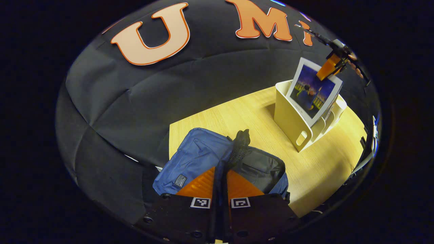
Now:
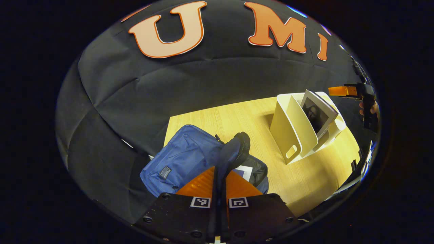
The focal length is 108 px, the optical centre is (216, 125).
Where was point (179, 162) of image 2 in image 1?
[193, 168]
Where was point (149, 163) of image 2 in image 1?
[160, 173]
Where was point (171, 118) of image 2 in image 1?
[171, 125]
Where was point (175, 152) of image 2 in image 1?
[187, 159]
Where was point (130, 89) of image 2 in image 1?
[124, 102]
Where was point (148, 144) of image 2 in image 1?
[153, 156]
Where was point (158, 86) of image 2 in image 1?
[152, 94]
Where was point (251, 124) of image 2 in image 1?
[253, 117]
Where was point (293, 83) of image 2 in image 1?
[286, 71]
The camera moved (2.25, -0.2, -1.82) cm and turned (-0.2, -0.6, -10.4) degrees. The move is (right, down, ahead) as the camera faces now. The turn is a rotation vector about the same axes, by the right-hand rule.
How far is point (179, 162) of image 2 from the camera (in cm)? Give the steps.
In image 1: (193, 168)
Lens distortion: too large to triangulate
Depth by eye ≈ 32.6 cm
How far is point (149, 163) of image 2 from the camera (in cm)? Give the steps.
In image 1: (160, 173)
Lens distortion: too large to triangulate
Depth by eye ≈ 31.7 cm
